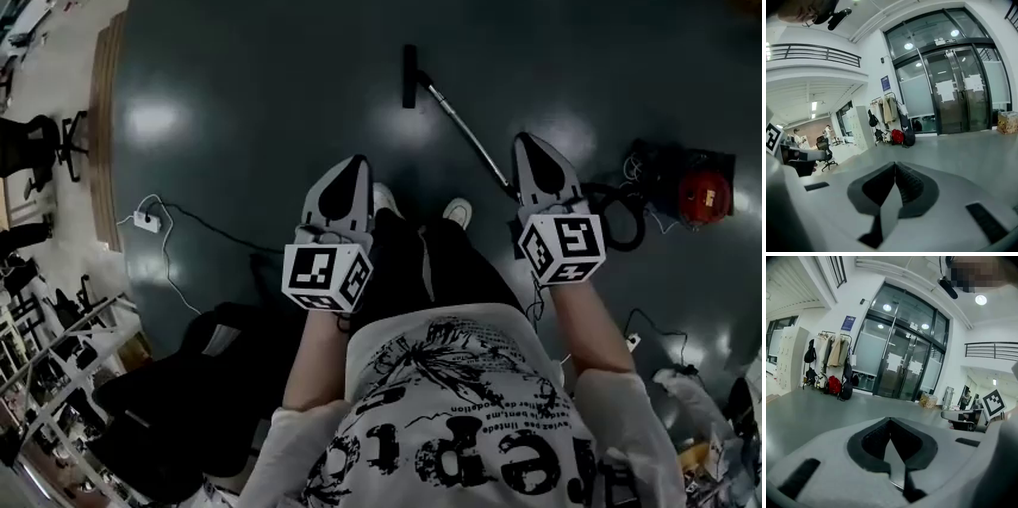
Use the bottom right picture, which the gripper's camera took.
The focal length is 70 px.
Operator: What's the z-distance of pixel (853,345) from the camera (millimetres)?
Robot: 1903
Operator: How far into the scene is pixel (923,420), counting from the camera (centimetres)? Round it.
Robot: 179
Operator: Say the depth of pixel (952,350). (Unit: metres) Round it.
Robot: 2.81
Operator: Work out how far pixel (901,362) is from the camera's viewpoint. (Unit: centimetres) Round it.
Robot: 258
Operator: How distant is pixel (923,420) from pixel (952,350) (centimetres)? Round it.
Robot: 336
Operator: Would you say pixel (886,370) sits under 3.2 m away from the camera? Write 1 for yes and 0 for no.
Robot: 1
